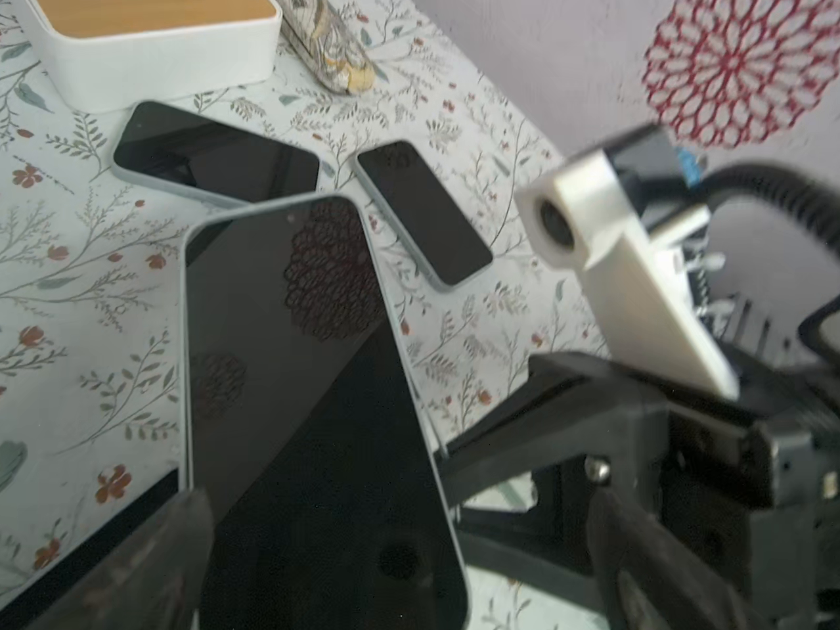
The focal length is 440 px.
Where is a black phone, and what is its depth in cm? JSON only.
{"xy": [334, 577], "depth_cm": 12.2}
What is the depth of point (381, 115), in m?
0.47
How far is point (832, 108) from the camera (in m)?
0.44
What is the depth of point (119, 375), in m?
0.26
